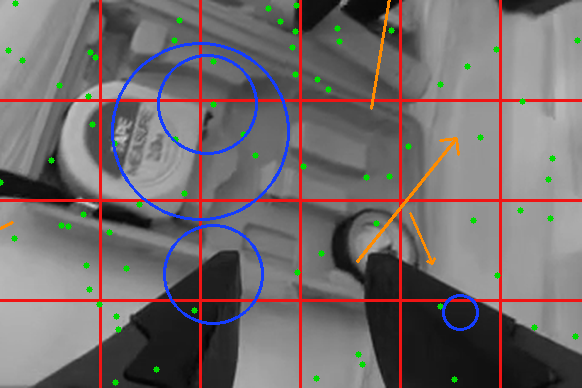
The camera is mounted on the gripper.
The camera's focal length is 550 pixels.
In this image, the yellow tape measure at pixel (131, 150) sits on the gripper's left.
